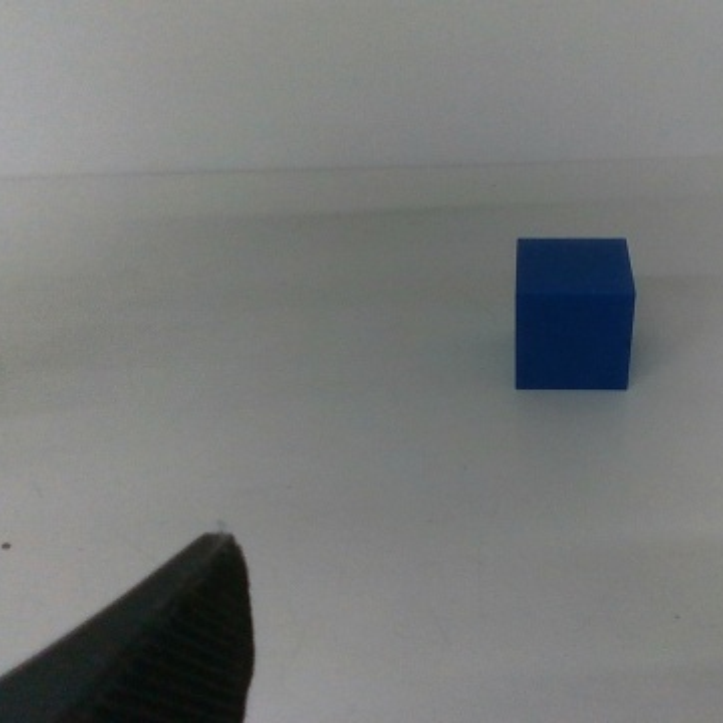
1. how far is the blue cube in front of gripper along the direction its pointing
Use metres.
0.254 m
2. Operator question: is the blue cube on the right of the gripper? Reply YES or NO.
YES
